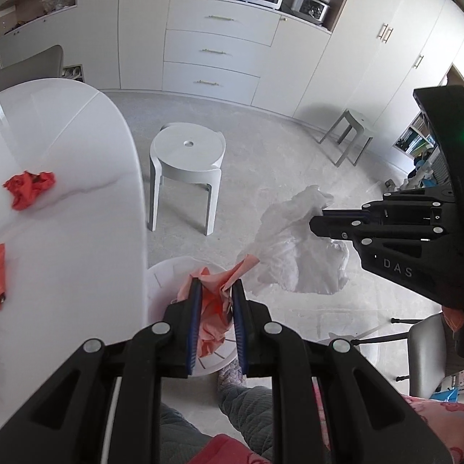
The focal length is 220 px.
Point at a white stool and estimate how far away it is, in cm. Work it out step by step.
Location: (184, 152)
Opposite edges: (150, 175), (220, 180)
Span in the image = √((220 − 150)² + (180 − 175)²) = 70 px
Real span ≈ 25.1 cm
Distance from the camera = focal length × real span / span in the image = 220 × 25.1 / 70 = 78.9 cm
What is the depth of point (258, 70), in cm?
136.6
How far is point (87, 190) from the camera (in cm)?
25.2
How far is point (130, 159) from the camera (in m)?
0.286
